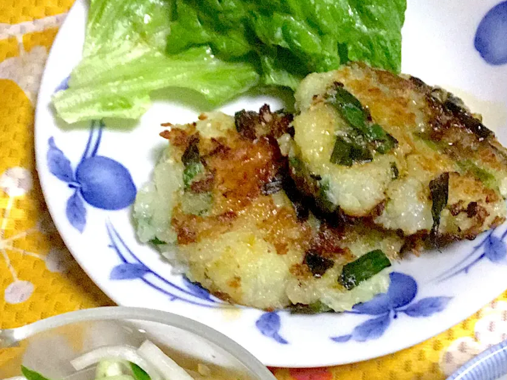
Input: What's the green chive piece near (363, 269)'s width?
Output: Approx. 9mm.
Input: longest dimension the green chive piece near (363, 269)
Output: Approx. 21mm.
Input: So how far away from us is the green chive piece near (363, 269) in this picture?
Output: Approx. 404mm.
